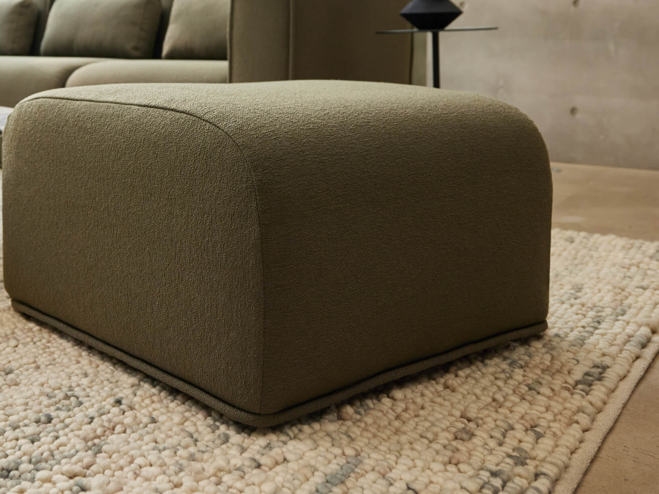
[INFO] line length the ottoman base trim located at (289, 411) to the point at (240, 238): 33 centimetres
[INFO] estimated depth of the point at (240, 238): 205 centimetres
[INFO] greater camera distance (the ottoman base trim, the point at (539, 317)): the point at (539, 317)
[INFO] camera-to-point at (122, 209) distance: 225 centimetres
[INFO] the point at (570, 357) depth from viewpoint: 242 centimetres
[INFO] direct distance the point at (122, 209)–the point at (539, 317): 92 centimetres
